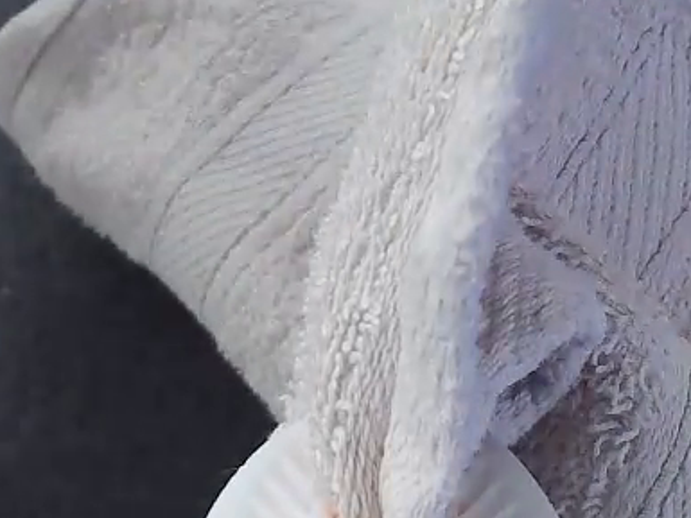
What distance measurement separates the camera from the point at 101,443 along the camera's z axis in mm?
238

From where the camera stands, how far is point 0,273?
0.272m

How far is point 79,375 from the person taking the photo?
0.812 feet

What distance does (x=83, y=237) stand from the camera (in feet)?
0.852

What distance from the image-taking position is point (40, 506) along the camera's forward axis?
0.242 meters

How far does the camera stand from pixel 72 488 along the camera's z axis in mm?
239

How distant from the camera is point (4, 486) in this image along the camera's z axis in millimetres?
250

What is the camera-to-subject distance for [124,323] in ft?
0.804

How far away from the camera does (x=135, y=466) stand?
232mm
